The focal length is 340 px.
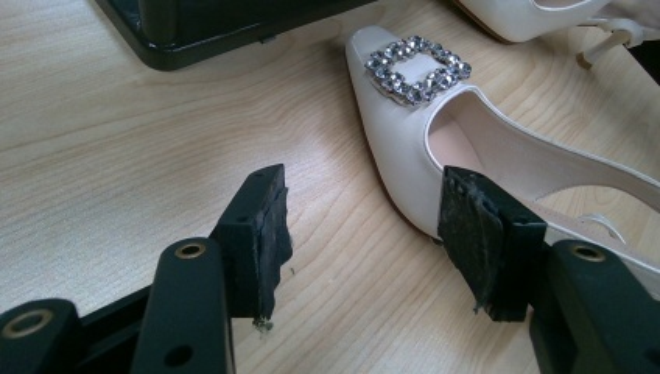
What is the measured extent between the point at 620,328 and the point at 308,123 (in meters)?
0.159

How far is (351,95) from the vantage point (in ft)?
0.686

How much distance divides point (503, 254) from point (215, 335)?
0.060 meters

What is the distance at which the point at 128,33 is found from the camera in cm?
16.0

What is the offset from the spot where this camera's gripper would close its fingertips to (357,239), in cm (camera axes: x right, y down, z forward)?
(0.4, 2.0, 6.0)

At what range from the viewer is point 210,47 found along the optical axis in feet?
0.572

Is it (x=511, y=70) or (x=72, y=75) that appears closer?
(x=72, y=75)

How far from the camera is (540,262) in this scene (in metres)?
0.072

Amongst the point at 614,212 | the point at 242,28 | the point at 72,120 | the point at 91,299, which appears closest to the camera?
the point at 91,299

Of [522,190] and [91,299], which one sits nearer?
[91,299]

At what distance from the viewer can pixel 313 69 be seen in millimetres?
206

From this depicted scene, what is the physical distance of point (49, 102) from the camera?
0.142 metres

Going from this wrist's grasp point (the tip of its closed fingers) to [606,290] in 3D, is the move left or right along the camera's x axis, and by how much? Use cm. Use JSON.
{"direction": "right", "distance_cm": 3.8}

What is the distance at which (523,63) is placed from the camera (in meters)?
0.307

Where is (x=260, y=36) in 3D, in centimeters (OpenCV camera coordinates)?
(-3.9, -8.7, 19.5)

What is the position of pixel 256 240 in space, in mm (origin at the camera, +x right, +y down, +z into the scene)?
(-16, 12, 74)

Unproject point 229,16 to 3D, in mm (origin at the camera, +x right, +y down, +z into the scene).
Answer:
(-53, -92, 181)

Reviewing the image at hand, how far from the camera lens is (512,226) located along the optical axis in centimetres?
7.0

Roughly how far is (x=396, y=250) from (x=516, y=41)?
0.247 metres

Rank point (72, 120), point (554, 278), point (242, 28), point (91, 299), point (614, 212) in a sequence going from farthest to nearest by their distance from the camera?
point (614, 212) → point (242, 28) → point (72, 120) → point (91, 299) → point (554, 278)

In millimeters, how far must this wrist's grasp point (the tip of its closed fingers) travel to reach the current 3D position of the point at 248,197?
42

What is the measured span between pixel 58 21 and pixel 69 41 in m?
0.012

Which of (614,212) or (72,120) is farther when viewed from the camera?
(614,212)

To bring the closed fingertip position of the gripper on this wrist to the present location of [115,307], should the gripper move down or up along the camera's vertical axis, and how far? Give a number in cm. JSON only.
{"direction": "down", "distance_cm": 1.7}

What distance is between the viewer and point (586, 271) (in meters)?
0.062

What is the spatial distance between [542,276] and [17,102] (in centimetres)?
19.3

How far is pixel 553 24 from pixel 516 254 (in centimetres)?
30.4
